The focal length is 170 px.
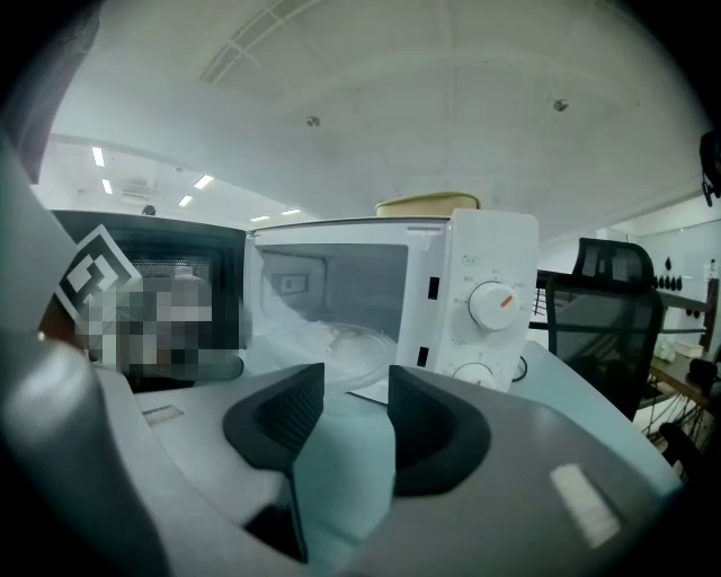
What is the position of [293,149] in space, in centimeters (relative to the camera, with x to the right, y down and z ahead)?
(-113.8, -233.9, 244.2)

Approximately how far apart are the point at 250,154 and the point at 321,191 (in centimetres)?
167.6

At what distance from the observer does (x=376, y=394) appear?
0.202 meters

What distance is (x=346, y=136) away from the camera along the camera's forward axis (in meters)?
2.458

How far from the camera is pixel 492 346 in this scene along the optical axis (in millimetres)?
135

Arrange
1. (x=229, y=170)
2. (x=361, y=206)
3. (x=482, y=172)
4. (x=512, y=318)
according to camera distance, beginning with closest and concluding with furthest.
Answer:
(x=512, y=318)
(x=229, y=170)
(x=482, y=172)
(x=361, y=206)

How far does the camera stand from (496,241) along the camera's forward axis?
130 mm

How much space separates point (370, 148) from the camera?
105.14 inches

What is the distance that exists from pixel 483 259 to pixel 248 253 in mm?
369

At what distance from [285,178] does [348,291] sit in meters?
3.395

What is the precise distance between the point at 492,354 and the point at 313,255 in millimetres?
434

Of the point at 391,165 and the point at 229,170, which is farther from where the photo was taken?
the point at 391,165

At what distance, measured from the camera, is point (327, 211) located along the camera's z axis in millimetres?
4129

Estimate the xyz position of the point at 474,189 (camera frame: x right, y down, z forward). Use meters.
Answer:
(2.607, -2.084, 3.125)

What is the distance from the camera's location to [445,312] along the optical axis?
6.09 inches

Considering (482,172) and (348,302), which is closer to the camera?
(348,302)

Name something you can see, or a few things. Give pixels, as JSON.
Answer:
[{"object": "black office chair", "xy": [597, 294]}]

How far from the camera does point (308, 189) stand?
3349 millimetres
